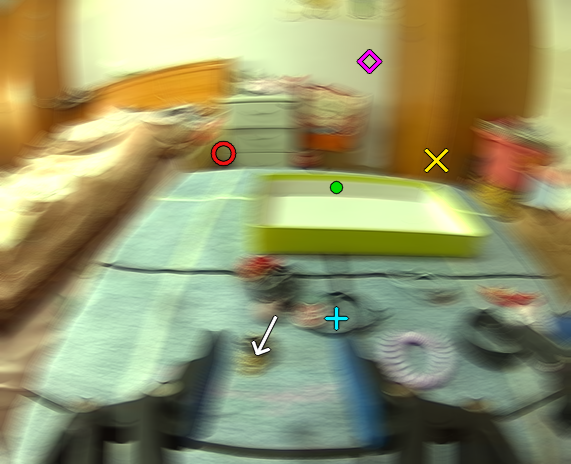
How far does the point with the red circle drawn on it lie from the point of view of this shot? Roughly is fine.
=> 142 cm.
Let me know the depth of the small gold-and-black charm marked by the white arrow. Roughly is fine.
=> 17 cm.
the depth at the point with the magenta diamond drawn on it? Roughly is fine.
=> 150 cm.
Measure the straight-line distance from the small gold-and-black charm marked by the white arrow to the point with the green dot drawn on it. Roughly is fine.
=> 29 cm.
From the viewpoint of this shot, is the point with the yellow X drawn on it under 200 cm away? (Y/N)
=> Y.
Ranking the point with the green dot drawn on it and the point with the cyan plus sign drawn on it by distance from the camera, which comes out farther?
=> The point with the green dot drawn on it.
